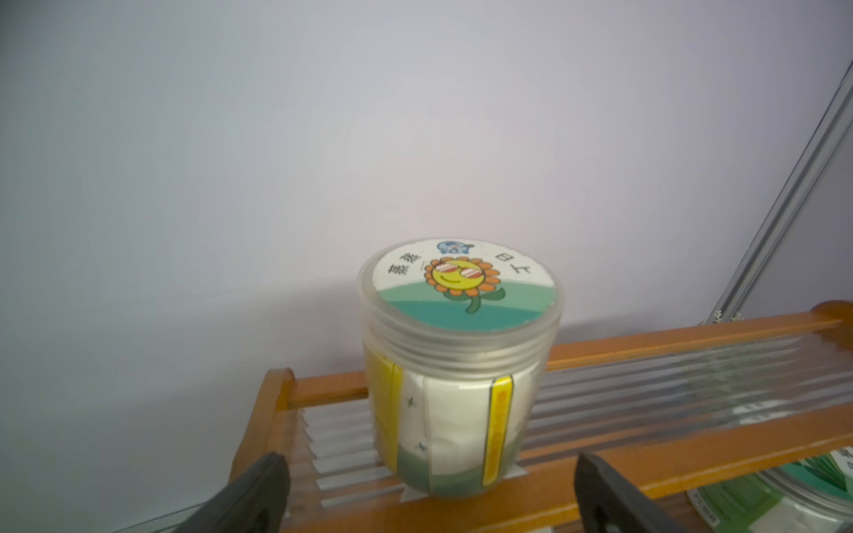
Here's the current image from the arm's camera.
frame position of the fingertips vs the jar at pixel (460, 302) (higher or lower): lower
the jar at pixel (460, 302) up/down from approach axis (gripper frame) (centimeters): 3.5 up
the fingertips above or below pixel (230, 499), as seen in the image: above
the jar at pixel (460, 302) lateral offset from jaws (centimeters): 1.2 right
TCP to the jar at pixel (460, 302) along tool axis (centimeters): 3.3
